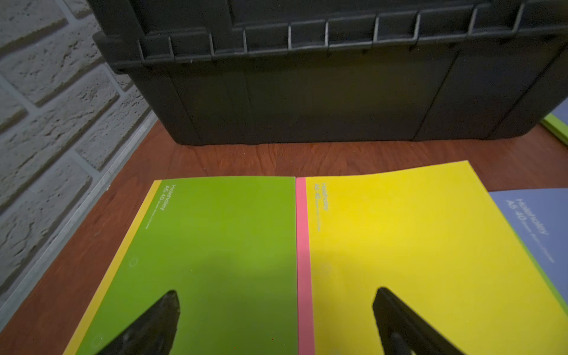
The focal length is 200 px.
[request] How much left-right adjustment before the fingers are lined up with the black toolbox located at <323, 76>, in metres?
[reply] right by 0.035
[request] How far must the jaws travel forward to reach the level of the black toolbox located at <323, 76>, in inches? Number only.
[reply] 4.7
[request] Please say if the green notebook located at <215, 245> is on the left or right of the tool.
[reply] left
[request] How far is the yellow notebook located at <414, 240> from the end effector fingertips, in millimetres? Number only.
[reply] 113
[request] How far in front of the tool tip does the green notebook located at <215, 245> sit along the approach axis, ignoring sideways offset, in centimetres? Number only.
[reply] 6.0
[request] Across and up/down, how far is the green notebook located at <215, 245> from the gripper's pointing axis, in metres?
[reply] left by 0.053, then down by 0.030
